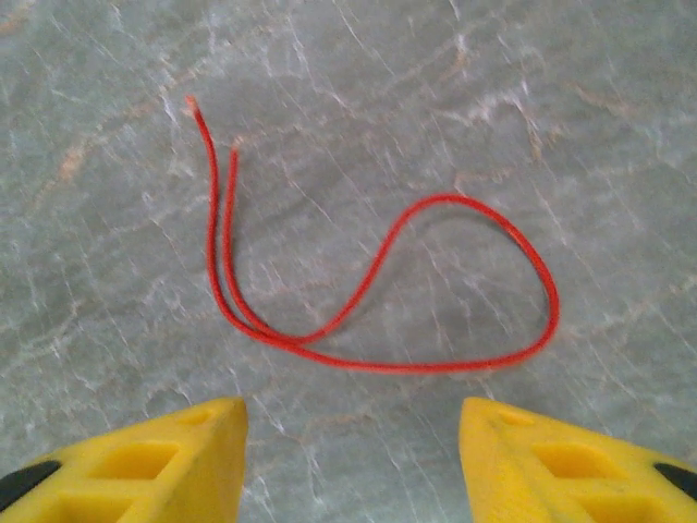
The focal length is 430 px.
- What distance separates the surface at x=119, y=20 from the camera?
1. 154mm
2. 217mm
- 2
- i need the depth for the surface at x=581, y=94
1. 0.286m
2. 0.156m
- 2
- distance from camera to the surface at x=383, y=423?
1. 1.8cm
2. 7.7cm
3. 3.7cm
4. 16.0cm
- 4
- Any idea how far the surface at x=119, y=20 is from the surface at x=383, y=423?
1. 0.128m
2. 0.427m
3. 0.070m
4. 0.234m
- 4
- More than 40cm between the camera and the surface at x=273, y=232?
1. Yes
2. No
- 2
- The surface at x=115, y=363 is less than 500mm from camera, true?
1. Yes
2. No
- 1
